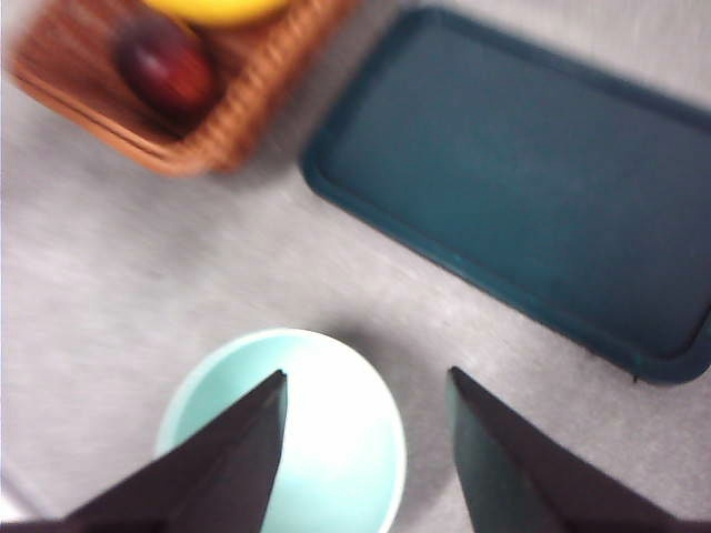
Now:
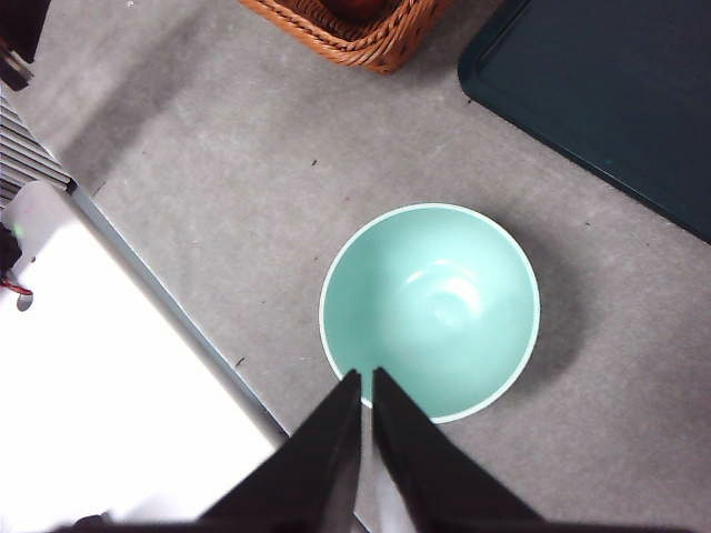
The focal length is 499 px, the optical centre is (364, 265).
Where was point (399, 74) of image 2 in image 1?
[240, 173]
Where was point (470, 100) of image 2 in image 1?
[318, 198]
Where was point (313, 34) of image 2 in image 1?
[130, 145]
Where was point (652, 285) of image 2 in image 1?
[515, 385]
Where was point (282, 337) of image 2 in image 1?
hidden
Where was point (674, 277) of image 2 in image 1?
[535, 373]
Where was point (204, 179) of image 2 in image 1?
[25, 304]
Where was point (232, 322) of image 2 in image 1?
[69, 480]
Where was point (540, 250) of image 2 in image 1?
[404, 356]
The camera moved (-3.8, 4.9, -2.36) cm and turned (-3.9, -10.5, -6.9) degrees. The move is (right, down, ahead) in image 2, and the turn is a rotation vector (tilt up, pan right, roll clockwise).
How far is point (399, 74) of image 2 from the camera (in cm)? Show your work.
In image 1: (240, 173)
Lens distortion: small
With the camera's turn undone = (240, 173) rotated by (3.9, 10.5, 6.9) degrees = (346, 132)
Shift in y = 132 - 74 = 58 px
Pixels from centre = 132 - 265 = -133 px
Depth = (focal length * move down - pixels from centre * move ahead) / shift = (499 * 4.9 - (-133) * (-2.36)) / 58 = (2445.1 - 313.88) / 58 = 2131.22 / 58 = 36.7 cm
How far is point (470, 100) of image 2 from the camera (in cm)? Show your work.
In image 1: (318, 198)
Lens distortion: small
With the camera's turn undone = (318, 198) rotated by (3.9, 10.5, 6.9) degrees = (420, 163)
Shift in y = 163 - 100 = 63 px
Pixels from centre = 163 - 265 = -102 px
Depth = (focal length * move down - pixels from centre * move ahead) / shift = (499 * 4.9 - (-102) * (-2.36)) / 63 = (2445.1 - 240.72) / 63 = 2204.38 / 63 = 35.0 cm
